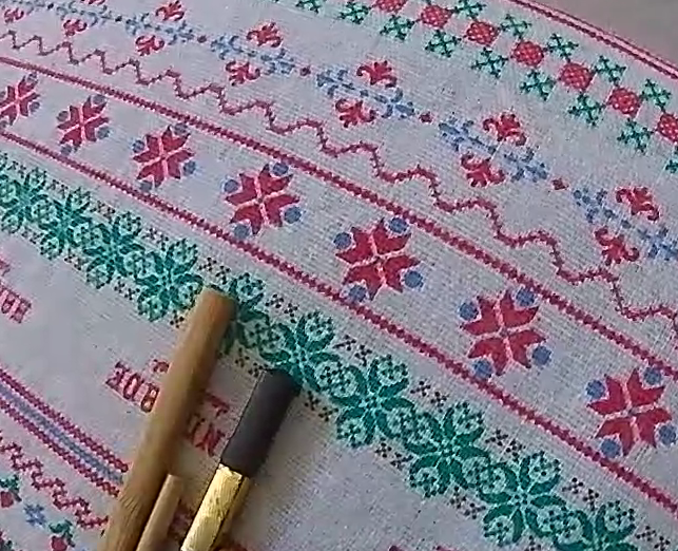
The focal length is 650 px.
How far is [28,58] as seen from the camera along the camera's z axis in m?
0.17

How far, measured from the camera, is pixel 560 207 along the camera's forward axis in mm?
122

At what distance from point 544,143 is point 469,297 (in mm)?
36

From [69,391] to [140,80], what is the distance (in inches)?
3.08

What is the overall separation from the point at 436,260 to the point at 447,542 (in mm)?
53

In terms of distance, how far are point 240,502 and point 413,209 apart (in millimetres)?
67

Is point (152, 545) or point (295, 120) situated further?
point (295, 120)

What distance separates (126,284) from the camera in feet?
0.46

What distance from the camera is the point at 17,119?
0.530ft

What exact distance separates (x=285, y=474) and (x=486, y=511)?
3.9 centimetres

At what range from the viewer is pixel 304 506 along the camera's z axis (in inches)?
4.65

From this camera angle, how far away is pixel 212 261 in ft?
0.45

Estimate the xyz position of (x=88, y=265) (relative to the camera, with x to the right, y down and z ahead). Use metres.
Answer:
(-0.057, -0.004, 0.143)

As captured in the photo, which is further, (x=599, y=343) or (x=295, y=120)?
(x=295, y=120)

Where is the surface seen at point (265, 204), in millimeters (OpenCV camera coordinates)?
(-15, -15, 136)

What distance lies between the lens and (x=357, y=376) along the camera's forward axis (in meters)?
0.12

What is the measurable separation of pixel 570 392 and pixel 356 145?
65 mm

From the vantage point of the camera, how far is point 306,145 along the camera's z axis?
0.14 metres

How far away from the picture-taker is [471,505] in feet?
0.37

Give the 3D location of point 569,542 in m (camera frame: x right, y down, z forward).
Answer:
(0.043, 0.046, 0.106)

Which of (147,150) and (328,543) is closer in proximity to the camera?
(328,543)
